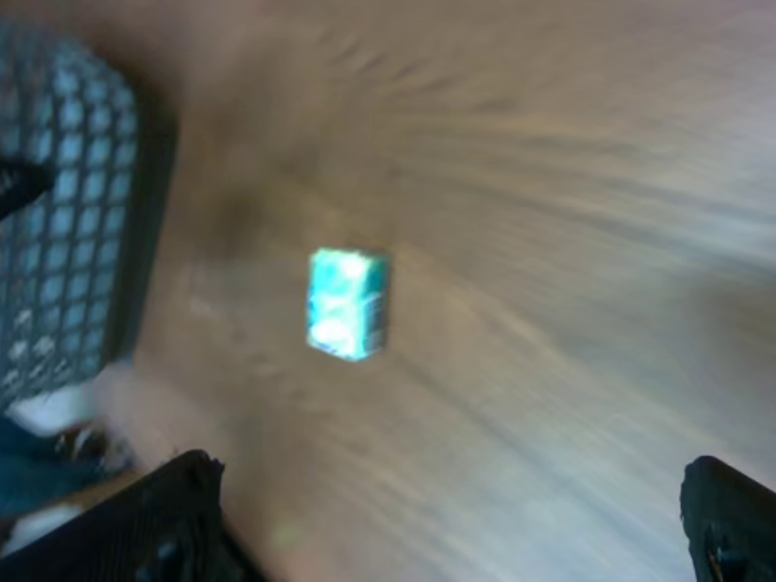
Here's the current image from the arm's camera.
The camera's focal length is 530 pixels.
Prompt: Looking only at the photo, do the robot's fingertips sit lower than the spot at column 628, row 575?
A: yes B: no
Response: B

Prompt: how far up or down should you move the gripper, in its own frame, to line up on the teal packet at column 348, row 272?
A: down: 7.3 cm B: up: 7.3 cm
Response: A

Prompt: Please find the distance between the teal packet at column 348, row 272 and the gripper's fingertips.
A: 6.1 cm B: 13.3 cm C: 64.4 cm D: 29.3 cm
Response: D

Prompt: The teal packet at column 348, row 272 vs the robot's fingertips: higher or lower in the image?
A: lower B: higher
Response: B

